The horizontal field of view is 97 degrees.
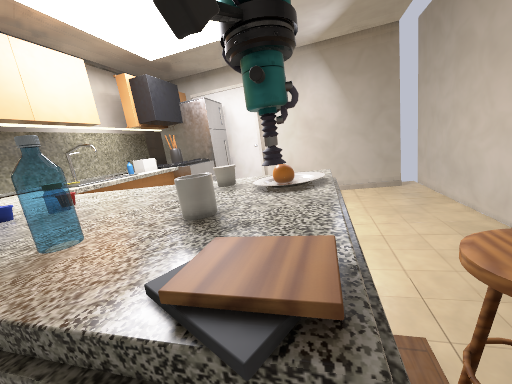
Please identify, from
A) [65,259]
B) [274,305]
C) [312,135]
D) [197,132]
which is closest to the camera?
[274,305]

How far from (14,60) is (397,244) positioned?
3.915 meters

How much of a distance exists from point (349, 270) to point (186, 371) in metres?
0.178

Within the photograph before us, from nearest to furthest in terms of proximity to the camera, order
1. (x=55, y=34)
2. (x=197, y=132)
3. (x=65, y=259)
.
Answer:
1. (x=65, y=259)
2. (x=55, y=34)
3. (x=197, y=132)

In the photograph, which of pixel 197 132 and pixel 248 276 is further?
pixel 197 132

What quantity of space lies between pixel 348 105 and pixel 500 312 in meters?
3.587

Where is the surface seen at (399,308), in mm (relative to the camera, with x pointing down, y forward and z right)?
(700, 1354, 862)

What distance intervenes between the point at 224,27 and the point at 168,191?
90.9cm

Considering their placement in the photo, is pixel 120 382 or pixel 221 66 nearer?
pixel 120 382

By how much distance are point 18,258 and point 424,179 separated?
4770 mm

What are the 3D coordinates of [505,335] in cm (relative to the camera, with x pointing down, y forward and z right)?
(70.1, 110.1, 121.9)

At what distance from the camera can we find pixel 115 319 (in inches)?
8.59

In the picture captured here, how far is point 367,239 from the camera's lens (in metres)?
2.262

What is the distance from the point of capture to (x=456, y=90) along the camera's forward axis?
2.761m

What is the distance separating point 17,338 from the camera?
0.239m

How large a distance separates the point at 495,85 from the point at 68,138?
190.17 inches

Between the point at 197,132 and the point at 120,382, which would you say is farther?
the point at 197,132

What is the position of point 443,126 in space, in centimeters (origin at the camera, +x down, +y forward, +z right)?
(-90.6, 311.6, 259.2)

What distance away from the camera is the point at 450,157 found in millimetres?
3006

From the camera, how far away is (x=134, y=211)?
27.24 inches

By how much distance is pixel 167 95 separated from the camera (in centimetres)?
364.4

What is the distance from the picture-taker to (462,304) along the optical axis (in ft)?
4.325

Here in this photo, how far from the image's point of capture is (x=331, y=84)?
4034 millimetres
